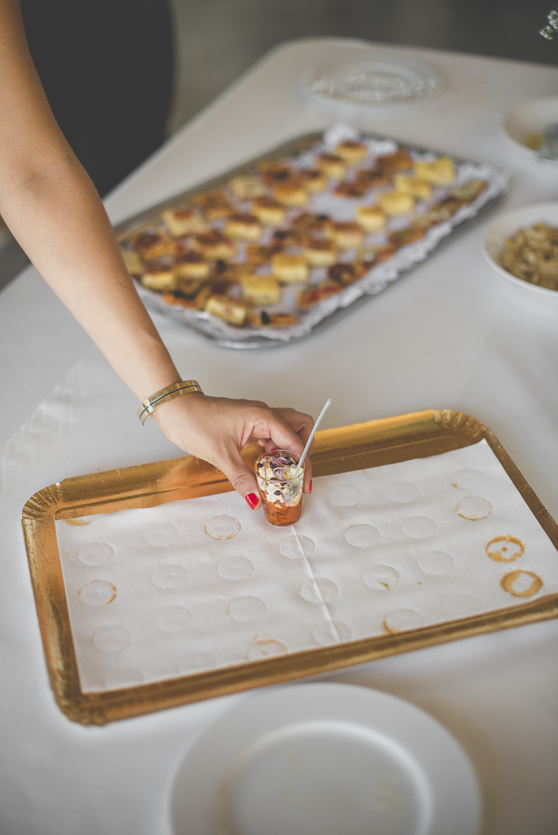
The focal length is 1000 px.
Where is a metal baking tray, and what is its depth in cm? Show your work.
Position in the image: (345, 296)
Edges: (141, 296), (506, 188)
Apparent span = sqrt((506 - 141)^2 + (296 - 188)^2) = 381 px
Actual span ≈ 37.1 cm
Depth = focal length * actual span / apparent span = 1000 * 37.1 / 381 = 97.4 cm
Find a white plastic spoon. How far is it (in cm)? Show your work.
Position in the image: (312, 436)
Edges: (293, 478), (329, 397)
Apparent span = sqrt((329 - 293)^2 + (478 - 397)^2) = 89 px
Actual span ≈ 6.3 cm
Depth = focal length * actual span / apparent span = 1000 * 6.3 / 89 = 70.8 cm
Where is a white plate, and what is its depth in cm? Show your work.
Position in the image: (372, 84)
Edges: (298, 82), (442, 84)
Apparent span = sqrt((442 - 298)^2 + (84 - 82)^2) = 144 px
Actual span ≈ 18.5 cm
Depth = focal length * actual span / apparent span = 1000 * 18.5 / 144 = 128.5 cm
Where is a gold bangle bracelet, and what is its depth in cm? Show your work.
Position in the image: (166, 396)
Edges: (138, 413), (197, 381)
Apparent span = sqrt((197 - 138)^2 + (413 - 381)^2) = 67 px
Actual span ≈ 5.1 cm
Depth = focal length * actual span / apparent span = 1000 * 5.1 / 67 = 76.1 cm
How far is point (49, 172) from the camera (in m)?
0.752
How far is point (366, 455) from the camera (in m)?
0.783
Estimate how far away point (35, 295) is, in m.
0.936
